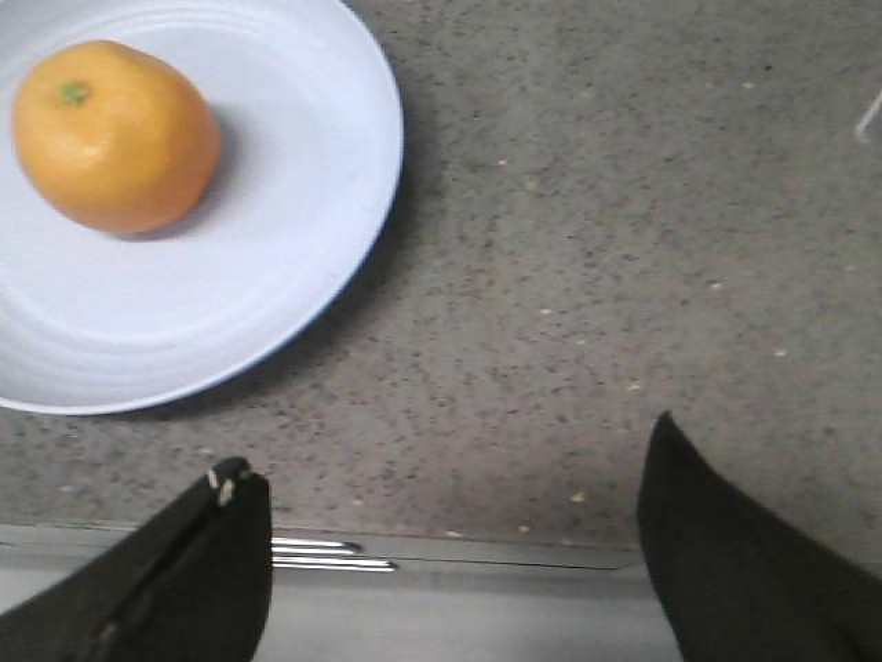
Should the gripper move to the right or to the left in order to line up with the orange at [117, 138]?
left
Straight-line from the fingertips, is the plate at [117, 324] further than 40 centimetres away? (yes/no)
No
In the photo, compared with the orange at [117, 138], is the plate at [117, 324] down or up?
down
